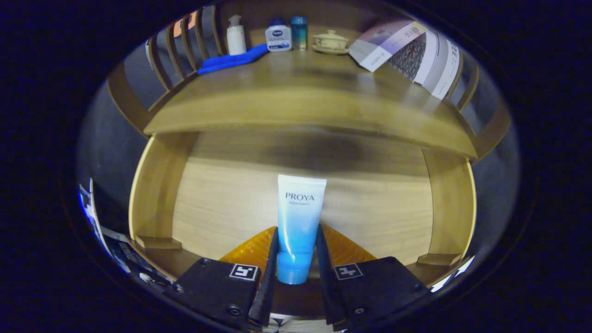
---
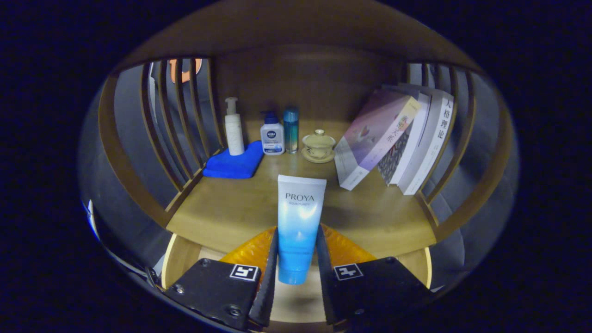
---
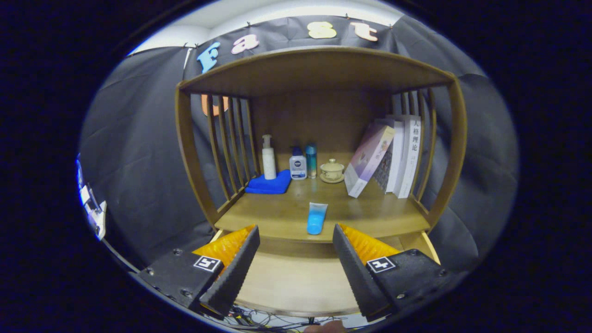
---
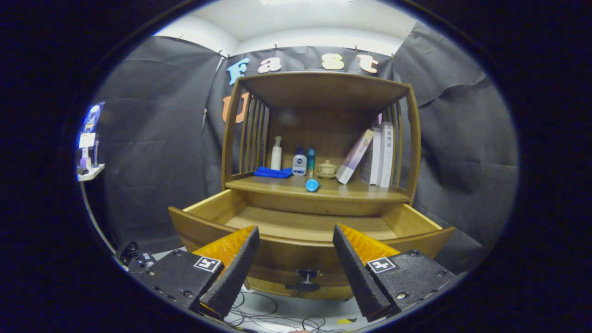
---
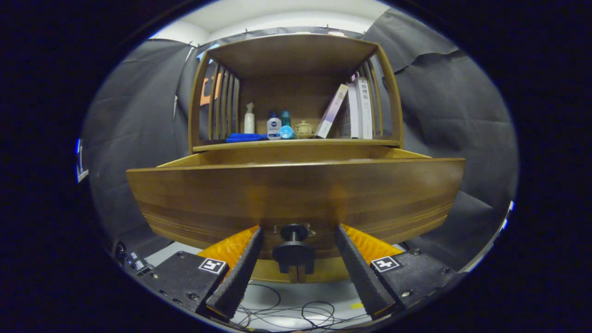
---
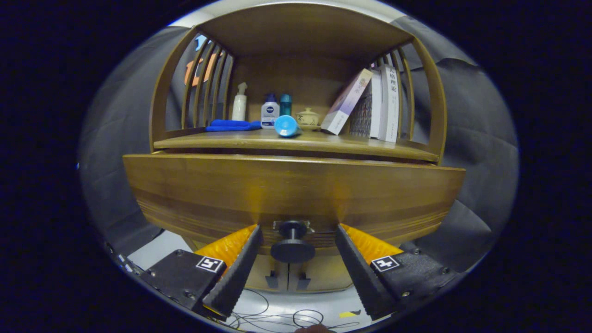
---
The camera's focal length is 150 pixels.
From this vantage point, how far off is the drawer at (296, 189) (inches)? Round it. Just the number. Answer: 5
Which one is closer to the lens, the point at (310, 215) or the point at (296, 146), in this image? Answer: point at (310, 215)
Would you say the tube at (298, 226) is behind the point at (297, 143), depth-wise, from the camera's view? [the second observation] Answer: no
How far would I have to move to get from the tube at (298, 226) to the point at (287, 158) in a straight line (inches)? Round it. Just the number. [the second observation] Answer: 12
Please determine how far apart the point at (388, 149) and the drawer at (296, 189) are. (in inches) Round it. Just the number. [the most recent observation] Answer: 6
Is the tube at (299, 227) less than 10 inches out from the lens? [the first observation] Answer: yes
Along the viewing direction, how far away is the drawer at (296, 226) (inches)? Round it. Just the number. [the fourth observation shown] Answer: 15
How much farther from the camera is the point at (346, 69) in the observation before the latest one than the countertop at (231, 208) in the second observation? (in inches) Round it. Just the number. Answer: 10
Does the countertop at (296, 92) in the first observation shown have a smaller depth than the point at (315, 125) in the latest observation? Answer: yes
